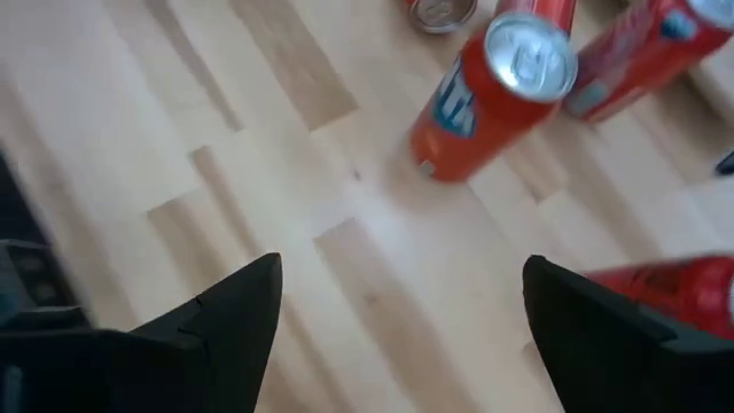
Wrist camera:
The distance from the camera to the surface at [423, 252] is 278 mm.
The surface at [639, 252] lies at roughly 317 mm from the camera.
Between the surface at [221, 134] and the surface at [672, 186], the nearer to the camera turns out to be the surface at [221, 134].
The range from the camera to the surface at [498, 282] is 284 mm.
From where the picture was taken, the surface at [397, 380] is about 249 mm away.
